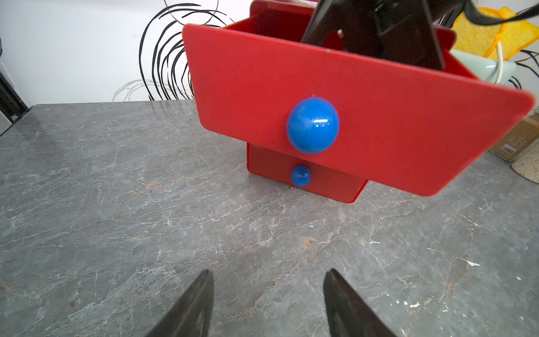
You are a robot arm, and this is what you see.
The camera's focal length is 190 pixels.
Prompt: Forward gap along the gripper's axis between gripper tips and the pulled-out drawer located at (378,116)?
(A) 0.044 m
(B) 0.024 m
(C) 0.013 m
Response: (A)

Prompt: Are you pointing at the pulled-out drawer located at (378,116) closely enough that the miss is under 0.05 m?
(A) Yes
(B) No
Response: (B)

